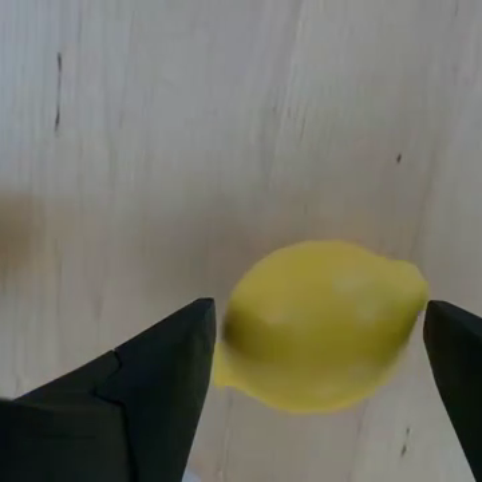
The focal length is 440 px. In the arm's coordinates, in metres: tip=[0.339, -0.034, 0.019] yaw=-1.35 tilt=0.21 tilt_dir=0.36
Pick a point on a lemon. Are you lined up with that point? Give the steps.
Lemon: pixel (323, 322)
Where the gripper would land: (311, 320)
Gap right in the picture ≈ 0.002 m
Gap up in the picture ≈ 0.003 m
Picture right, in the arm's axes = (cos(yaw), sin(yaw)) = (cos(-1.35), sin(-1.35)) = (0.219, -0.976)
Picture up, in the arm's axes = (-sin(yaw), cos(yaw)) = (0.976, 0.219)
Move = gap right · picture right + gap up · picture up = 0.002 · (0.219, -0.976) + 0.003 · (0.976, 0.219) = (0.003, -0.001) m
New position = tip + move = (0.339, -0.034) + (0.003, -0.001) = (0.342, -0.035) m
Distance to move = √(0.003² + (-0.001)²) = 0.003 m
Lined up (within 0.02 m)? 0.003 < 0.02, so yes
